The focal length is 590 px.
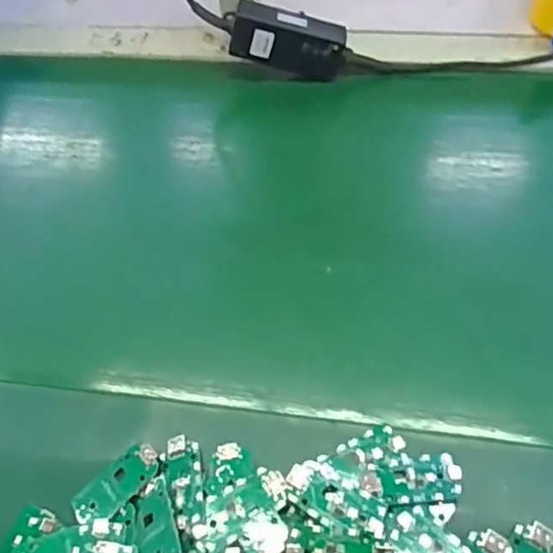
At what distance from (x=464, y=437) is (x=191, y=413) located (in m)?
0.197

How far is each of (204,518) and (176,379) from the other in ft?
1.255

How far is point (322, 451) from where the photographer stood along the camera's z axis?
1.334ft

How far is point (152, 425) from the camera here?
440mm

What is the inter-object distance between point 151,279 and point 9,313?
168mm

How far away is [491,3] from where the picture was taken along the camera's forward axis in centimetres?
68.4

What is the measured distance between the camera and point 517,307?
0.671 meters

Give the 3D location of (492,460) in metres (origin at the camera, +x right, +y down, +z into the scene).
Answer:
(0.147, 0.126, 0.405)

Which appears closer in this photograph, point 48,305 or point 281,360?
point 48,305

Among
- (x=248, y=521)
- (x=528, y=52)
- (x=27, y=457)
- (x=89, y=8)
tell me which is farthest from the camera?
(x=89, y=8)

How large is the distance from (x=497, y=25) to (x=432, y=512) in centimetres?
53.9

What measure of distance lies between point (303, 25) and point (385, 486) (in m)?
0.447

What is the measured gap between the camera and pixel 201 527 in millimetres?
372

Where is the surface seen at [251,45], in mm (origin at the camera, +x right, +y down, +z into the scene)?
(-26, -238, 608)

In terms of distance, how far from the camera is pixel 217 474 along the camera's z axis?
1.295 ft

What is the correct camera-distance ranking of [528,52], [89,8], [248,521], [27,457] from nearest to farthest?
1. [248,521]
2. [27,457]
3. [528,52]
4. [89,8]

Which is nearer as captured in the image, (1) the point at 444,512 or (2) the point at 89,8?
(1) the point at 444,512

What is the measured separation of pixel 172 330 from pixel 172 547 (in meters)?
0.405

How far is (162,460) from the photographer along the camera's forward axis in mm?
406

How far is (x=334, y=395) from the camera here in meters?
0.746

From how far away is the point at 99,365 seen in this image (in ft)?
2.364

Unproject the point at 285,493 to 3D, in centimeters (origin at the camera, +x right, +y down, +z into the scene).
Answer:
(0.6, 14.0, 38.3)

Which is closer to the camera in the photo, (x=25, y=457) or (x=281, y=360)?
(x=25, y=457)
